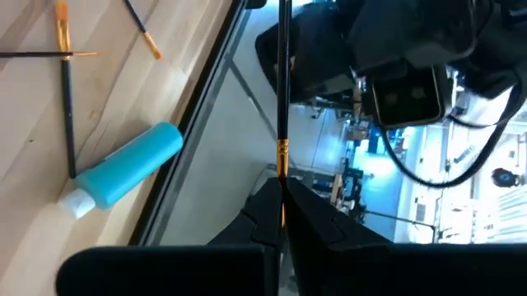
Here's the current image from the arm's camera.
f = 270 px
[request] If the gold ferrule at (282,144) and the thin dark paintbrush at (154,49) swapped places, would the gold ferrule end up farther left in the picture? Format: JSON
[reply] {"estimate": "yes"}
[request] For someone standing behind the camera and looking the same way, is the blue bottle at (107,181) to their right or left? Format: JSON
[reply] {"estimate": "left"}
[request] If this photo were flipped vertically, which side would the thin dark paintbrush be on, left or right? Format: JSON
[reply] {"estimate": "left"}
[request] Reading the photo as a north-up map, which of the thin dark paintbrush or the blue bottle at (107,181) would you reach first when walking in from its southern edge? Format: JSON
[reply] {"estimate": "the blue bottle"}
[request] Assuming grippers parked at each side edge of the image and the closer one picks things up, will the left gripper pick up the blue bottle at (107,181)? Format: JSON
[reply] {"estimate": "yes"}
